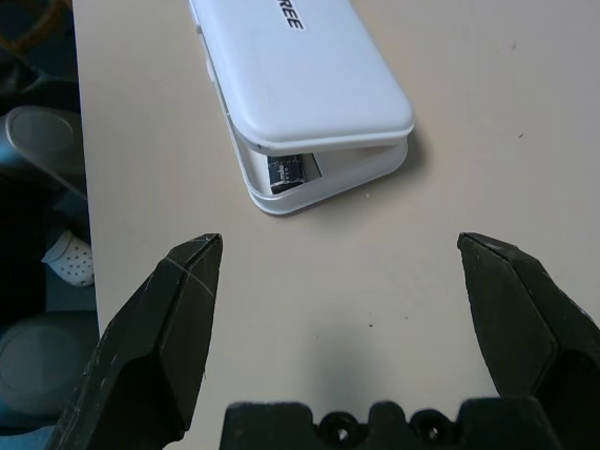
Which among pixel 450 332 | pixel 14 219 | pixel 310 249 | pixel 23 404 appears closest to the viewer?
pixel 450 332

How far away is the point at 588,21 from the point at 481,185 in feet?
0.410

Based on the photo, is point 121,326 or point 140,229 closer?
point 121,326

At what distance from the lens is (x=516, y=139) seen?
21.2 cm

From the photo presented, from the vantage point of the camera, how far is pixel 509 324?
0.092 meters

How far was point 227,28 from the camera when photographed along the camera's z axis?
0.211 meters

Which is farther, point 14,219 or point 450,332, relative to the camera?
point 14,219

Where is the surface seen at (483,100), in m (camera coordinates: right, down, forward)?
(0.101, -0.069, 0.225)

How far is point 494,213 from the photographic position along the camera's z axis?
0.198 metres

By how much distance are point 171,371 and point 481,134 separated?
0.647 ft

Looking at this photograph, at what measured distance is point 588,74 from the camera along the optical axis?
21.8 centimetres

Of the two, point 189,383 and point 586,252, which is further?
point 586,252

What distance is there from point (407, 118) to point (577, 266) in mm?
103

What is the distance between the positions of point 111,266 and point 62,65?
1408 mm

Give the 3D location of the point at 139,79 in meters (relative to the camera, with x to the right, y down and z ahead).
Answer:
(-0.107, -0.097, 0.277)

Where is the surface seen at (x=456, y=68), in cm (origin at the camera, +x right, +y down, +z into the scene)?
(9.1, -9.0, 23.7)

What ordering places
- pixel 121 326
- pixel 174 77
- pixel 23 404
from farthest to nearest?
1. pixel 23 404
2. pixel 174 77
3. pixel 121 326

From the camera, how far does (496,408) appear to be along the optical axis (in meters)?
0.061

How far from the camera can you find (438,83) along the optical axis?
0.234 metres

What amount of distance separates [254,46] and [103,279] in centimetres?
14.4

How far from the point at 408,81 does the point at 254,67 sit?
94mm

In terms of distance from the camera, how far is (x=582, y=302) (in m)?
0.175

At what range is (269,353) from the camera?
19.0 cm
